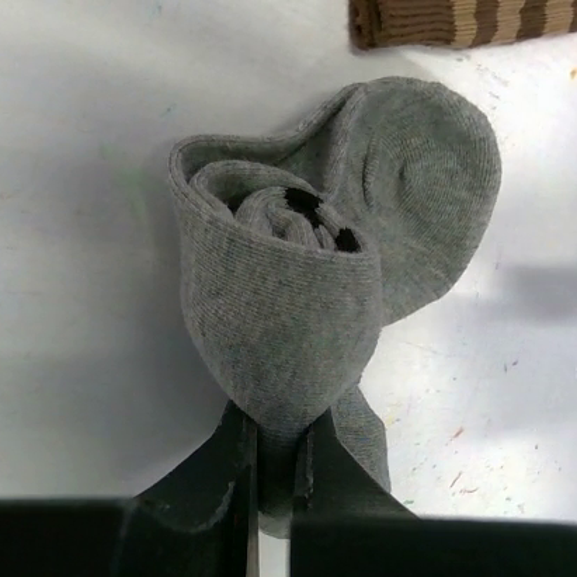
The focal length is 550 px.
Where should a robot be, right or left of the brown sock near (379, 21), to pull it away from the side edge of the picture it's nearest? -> Left
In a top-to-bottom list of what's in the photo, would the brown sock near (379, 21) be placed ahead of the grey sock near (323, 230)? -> Yes
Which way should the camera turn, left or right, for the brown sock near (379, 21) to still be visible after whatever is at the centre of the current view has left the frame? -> Right
